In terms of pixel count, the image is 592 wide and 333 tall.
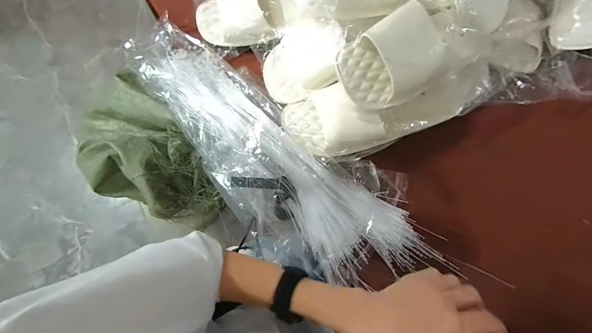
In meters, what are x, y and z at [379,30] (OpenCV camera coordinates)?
(0.112, -0.183, 0.363)

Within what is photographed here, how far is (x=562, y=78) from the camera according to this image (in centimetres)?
43.0

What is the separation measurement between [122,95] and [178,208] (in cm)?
37.4

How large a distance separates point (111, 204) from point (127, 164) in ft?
2.143

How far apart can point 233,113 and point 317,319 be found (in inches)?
11.97

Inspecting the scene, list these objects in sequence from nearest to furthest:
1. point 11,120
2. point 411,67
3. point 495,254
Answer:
point 411,67 < point 495,254 < point 11,120

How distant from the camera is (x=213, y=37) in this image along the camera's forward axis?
1.563ft

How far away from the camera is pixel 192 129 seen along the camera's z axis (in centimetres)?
43.4

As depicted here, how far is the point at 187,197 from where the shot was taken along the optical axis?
2.761 ft

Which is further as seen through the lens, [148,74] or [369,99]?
[148,74]

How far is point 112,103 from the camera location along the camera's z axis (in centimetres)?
82.3

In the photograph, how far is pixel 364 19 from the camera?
0.395 metres

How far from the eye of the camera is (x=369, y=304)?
27.2 cm

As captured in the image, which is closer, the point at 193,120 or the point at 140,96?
the point at 193,120

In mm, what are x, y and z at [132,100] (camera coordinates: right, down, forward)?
(-474, -193, 784)

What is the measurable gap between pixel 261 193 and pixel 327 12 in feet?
0.899

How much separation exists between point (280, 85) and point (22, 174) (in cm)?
151.6

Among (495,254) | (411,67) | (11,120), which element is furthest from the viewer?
(11,120)

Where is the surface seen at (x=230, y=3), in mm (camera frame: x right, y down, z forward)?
(-113, -280, 465)

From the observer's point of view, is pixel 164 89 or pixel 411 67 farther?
pixel 164 89

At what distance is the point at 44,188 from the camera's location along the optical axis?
1.296 m

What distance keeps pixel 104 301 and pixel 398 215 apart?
1.128 ft

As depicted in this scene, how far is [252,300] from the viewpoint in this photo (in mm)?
319
